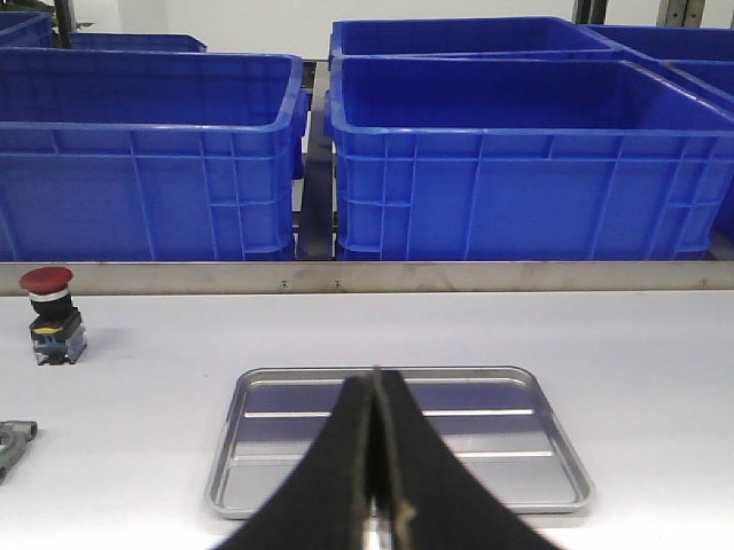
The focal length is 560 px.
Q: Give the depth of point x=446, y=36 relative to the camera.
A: 0.94 metres
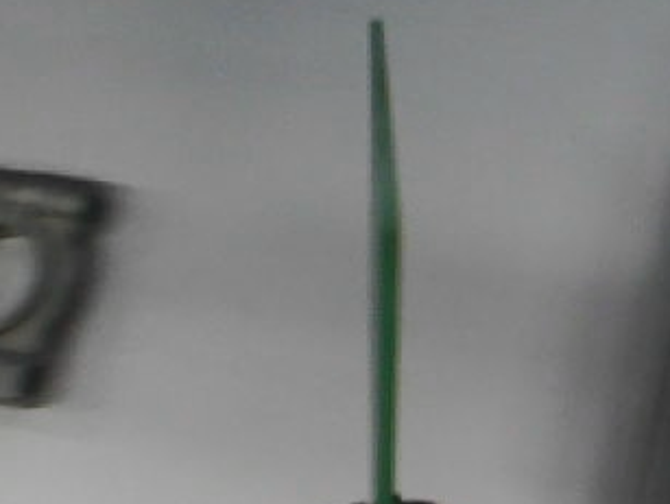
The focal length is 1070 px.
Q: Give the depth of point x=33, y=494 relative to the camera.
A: 0.23 metres
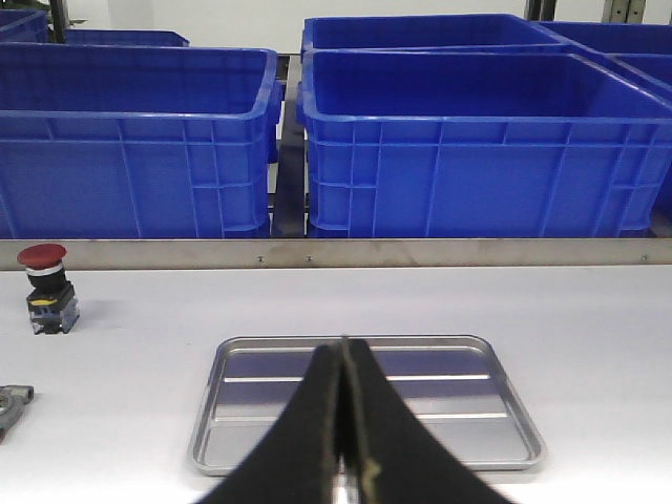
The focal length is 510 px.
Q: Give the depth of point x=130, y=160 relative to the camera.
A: 0.53 metres
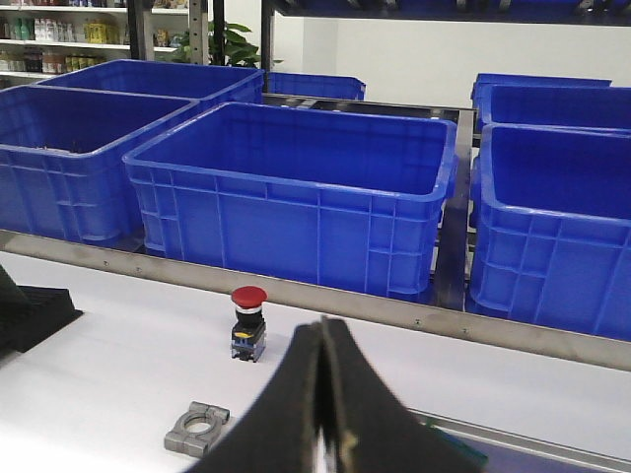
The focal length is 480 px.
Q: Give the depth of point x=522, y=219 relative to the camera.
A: 0.51 metres
